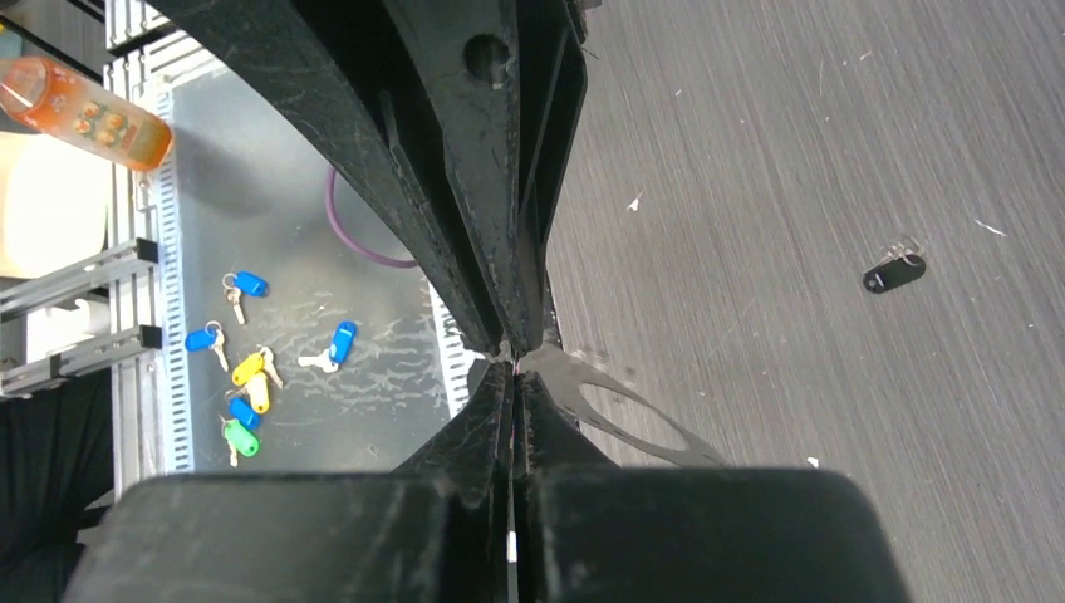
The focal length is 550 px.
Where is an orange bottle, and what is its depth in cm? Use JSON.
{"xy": [81, 113], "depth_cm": 61.4}
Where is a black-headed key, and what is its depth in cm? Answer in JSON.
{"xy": [893, 273], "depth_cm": 45.9}
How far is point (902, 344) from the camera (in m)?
0.450
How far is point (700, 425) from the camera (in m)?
0.486
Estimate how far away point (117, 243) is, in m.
0.730
